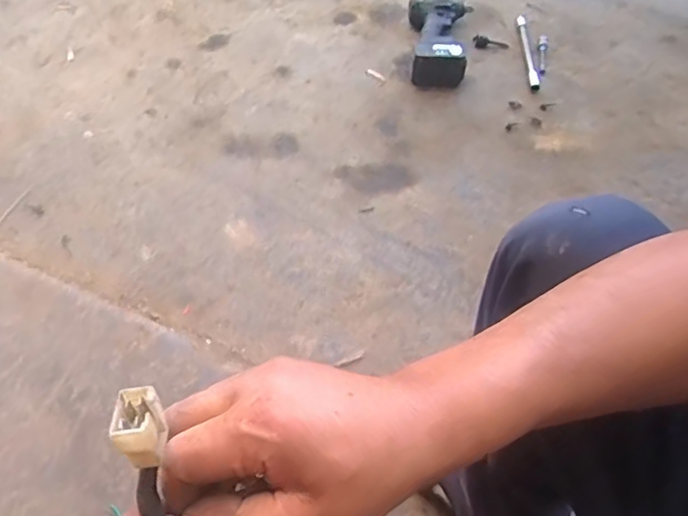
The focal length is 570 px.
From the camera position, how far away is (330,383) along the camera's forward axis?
0.911 ft

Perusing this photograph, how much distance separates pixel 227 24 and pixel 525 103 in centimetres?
71.8

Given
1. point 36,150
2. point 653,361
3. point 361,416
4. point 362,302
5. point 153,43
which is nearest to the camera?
point 361,416

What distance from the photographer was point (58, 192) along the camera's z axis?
107.0 centimetres

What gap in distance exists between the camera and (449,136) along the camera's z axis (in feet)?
3.79

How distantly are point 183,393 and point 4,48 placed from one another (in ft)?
3.30

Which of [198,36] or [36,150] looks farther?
[198,36]

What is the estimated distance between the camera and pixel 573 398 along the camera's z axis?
290 mm

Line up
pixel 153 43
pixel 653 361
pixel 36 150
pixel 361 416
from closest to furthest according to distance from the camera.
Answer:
pixel 361 416 < pixel 653 361 < pixel 36 150 < pixel 153 43

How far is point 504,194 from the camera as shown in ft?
3.39

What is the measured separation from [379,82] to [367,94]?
5.5 cm

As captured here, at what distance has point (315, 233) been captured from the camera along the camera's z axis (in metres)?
1.03

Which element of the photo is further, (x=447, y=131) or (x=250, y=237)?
(x=447, y=131)

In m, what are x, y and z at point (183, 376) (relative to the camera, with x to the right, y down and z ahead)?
(-0.238, 0.175, 0.834)

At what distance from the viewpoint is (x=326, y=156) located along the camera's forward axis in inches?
44.69

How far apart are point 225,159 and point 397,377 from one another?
893mm

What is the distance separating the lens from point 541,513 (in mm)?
608

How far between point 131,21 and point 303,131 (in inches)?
22.22

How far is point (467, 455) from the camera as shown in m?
0.27

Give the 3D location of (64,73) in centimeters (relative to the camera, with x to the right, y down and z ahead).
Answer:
(-62.9, -41.5, 124.6)

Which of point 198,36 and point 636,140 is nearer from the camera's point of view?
point 636,140

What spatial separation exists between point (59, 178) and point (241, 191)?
36.1 centimetres

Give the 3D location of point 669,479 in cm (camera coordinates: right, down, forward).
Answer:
(21.9, 14.9, 39.3)
